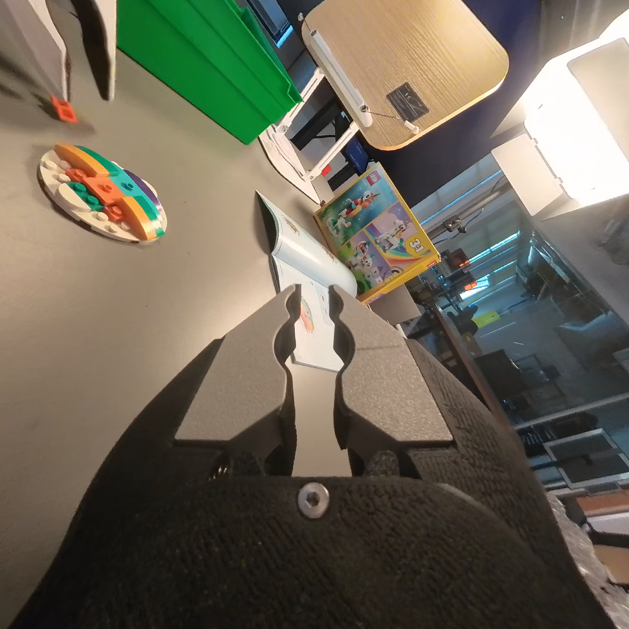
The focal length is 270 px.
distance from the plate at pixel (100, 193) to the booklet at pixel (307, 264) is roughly 211 mm
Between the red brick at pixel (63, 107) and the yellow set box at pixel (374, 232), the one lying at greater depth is the yellow set box.
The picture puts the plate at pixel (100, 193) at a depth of 150 mm.
